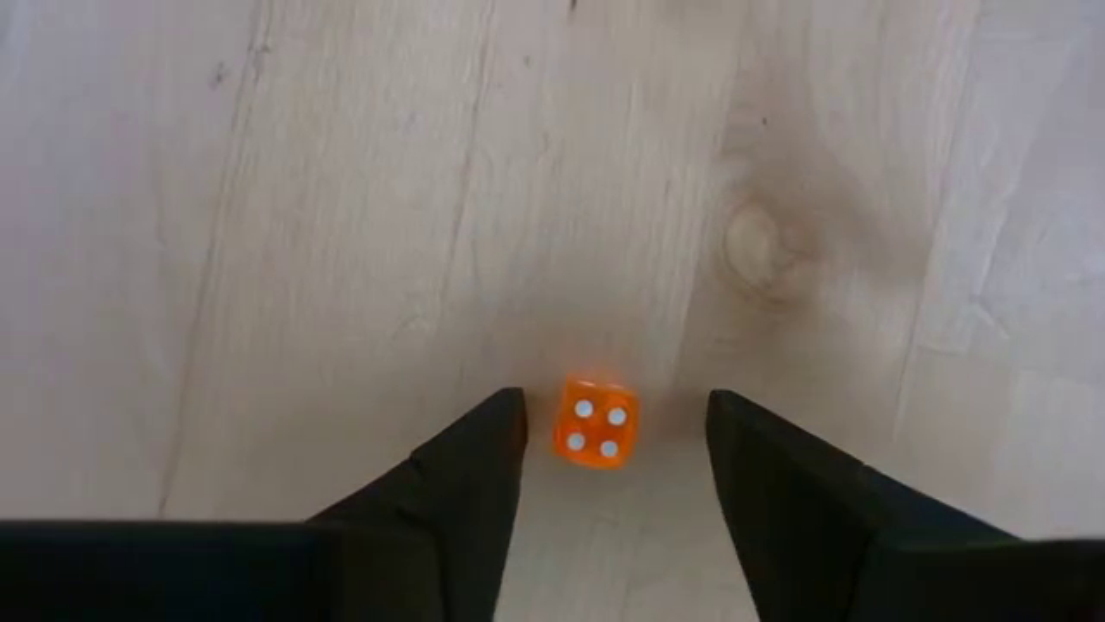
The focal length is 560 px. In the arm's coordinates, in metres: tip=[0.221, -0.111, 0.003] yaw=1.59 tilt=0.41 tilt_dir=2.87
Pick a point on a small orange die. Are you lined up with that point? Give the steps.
Small orange die: pixel (596, 422)
Where the gripper would land: (607, 414)
Gap right in the image ≈ -0.002 m
Gap up in the image ≈ -0.001 m
Image right, in the arm's axes = (cos(yaw), sin(yaw)) = (cos(1.59), sin(1.59)) = (-0.019, 1.000)
Image up, in the arm's axes = (-sin(yaw), cos(yaw)) = (-1.000, -0.019)
Move = gap right · image right + gap up · image up = -0.002 · (-0.019, 1.000) + (-0.001) · (-1.000, -0.019) = (0.001, -0.002) m
New position = tip + move = (0.221, -0.111) + (0.001, -0.002) = (0.222, -0.113) m
Distance to move = √(0.001² + (-0.002)²) = 0.002 m
Lined up (within 0.02 m)? 0.002 < 0.02, so yes
